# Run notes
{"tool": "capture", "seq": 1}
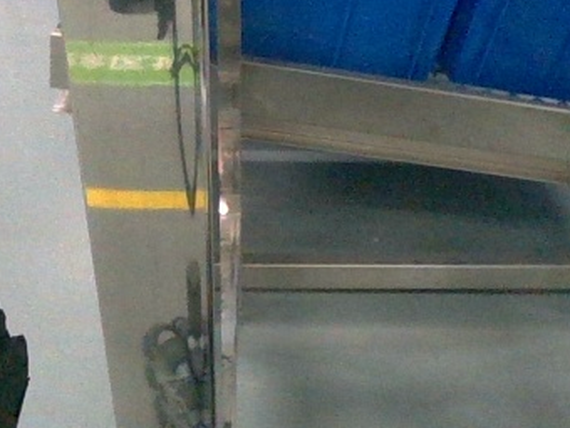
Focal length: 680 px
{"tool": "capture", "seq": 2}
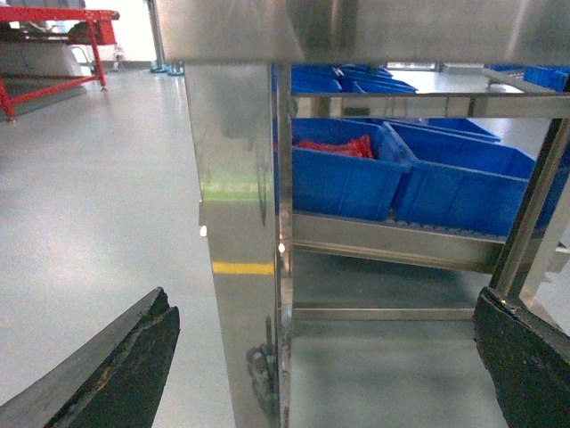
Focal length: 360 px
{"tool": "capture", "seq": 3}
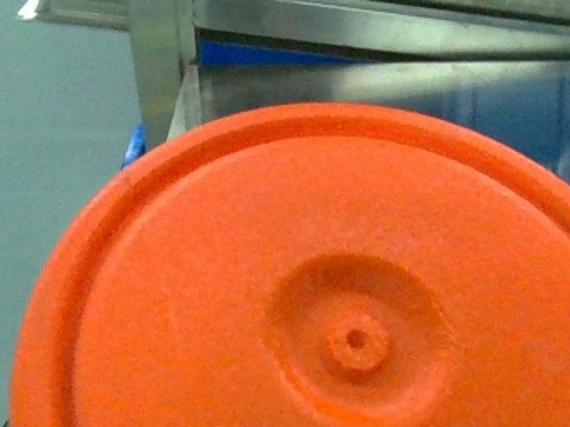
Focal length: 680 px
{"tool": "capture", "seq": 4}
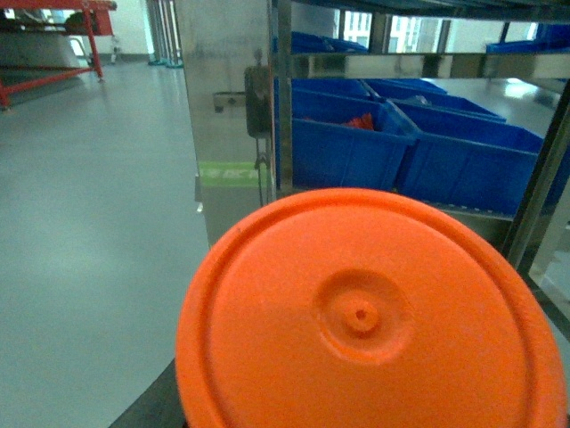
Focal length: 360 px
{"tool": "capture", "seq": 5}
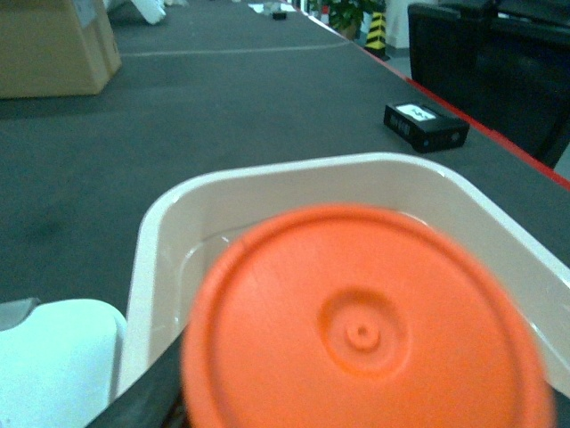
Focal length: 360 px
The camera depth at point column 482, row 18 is 73 centimeters.
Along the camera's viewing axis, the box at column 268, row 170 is 27 centimeters out.
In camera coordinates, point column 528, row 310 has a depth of 21 centimeters.
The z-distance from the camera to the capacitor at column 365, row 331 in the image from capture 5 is 7 centimeters.
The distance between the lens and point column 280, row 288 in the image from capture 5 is 7 centimeters.
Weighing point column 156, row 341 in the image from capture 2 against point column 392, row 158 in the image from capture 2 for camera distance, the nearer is point column 156, row 341 in the image from capture 2.
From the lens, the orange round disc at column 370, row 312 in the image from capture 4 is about 7 centimeters away.
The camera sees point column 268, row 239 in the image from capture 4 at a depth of 8 centimeters.
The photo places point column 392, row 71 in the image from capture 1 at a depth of 88 centimeters.
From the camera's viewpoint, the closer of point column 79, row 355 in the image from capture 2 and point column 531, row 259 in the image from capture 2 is point column 79, row 355 in the image from capture 2.
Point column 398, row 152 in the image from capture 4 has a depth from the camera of 84 centimeters.
